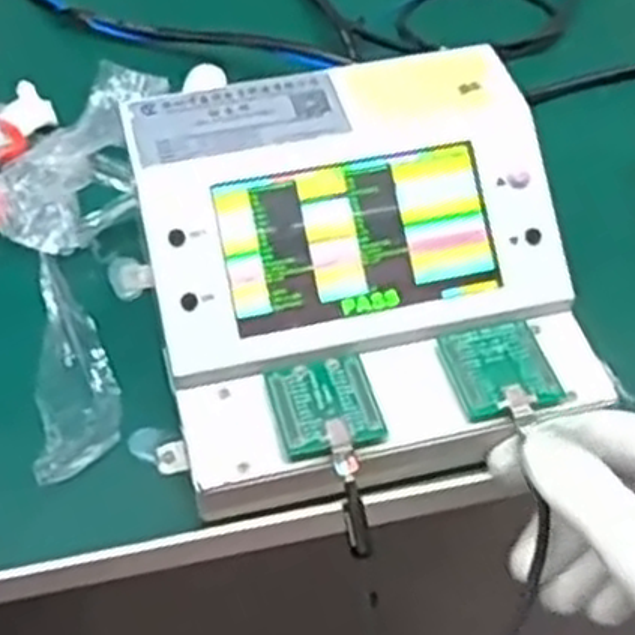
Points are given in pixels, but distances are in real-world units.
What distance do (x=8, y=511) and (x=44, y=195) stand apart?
16.0 cm

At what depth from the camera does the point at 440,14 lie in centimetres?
60.6

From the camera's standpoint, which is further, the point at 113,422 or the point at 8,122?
the point at 8,122

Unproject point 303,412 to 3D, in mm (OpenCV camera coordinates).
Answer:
(-5, 36, 400)

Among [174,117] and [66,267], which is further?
[66,267]

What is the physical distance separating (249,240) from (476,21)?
0.27 metres

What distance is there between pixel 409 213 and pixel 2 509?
0.654 ft

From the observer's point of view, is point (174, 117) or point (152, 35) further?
point (152, 35)

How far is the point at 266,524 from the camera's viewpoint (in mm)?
406

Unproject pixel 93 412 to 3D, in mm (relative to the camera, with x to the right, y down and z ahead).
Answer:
(-93, 39, 430)

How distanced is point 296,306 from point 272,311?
1.0 centimetres

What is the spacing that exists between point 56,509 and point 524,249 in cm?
21.5

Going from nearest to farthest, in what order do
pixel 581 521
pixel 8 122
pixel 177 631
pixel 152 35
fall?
pixel 581 521 < pixel 8 122 < pixel 152 35 < pixel 177 631

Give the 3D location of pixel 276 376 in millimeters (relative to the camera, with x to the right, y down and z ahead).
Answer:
(-16, 23, 413)

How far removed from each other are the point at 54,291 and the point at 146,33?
193mm

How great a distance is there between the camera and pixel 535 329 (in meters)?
0.43

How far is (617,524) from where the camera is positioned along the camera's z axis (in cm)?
35.5

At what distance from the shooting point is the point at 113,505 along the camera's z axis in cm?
40.5

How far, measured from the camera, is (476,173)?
43.6 cm

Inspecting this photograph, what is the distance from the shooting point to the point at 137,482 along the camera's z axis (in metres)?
0.41

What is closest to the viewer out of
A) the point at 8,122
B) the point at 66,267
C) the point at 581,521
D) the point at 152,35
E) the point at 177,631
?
the point at 581,521

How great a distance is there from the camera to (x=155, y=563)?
0.40 m

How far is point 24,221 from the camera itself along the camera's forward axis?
47.3 centimetres
